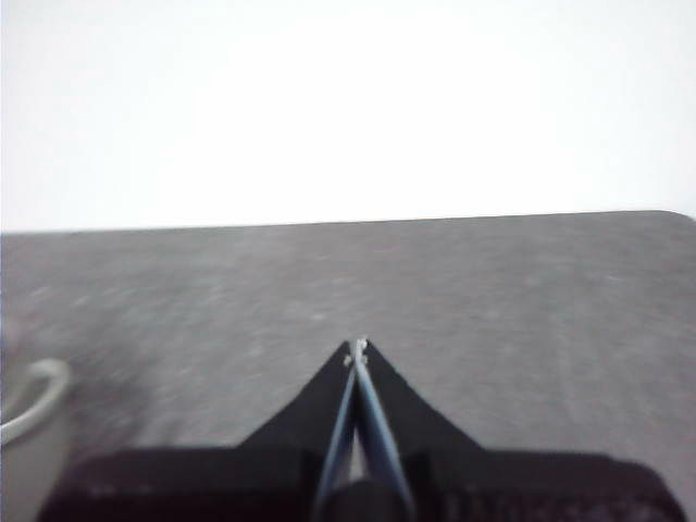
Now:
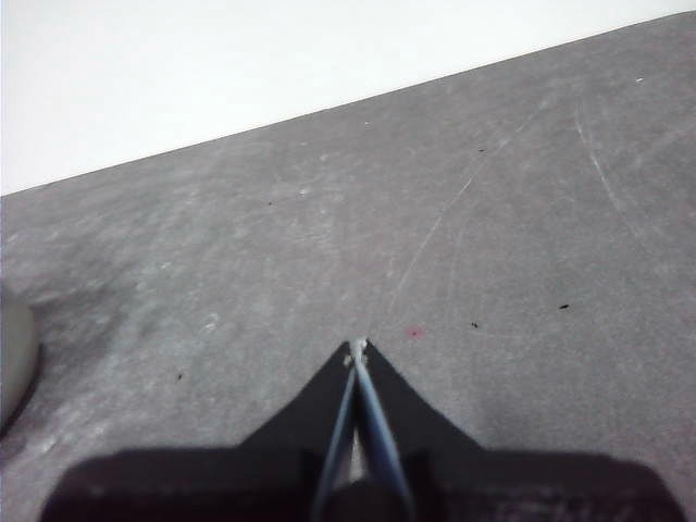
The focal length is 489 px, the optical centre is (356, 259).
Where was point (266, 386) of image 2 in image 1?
out of view
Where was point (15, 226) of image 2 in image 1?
[41, 278]
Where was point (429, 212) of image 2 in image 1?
[422, 374]
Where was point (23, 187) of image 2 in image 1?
[48, 229]
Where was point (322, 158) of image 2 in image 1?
[335, 281]
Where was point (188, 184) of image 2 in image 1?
[211, 275]
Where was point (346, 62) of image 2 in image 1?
[369, 189]
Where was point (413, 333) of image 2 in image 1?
hidden
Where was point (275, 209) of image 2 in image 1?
[290, 330]
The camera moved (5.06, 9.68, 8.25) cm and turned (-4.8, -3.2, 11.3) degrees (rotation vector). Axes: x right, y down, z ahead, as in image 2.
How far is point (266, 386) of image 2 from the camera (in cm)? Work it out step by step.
In image 1: out of view, so can't triangulate
Estimated depth ≈ 29.9 cm
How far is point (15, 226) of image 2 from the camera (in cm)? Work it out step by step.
In image 1: (41, 278)
Lens distortion: small
Without the rotation = (41, 278) rotated by (4.8, 3.2, -11.3) degrees = (85, 294)
Shift in x = 85 - 15 = 70 px
Pixels from centre = 85 - 356 = -271 px
Depth = (focal length × move right - pixels from centre × move ahead) / shift = (489 × 5.06 - (-271) × 8.25) / 70 = (2474.34 - (-2235.75)) / 70 = 4710.09 / 70 = 67.3 cm
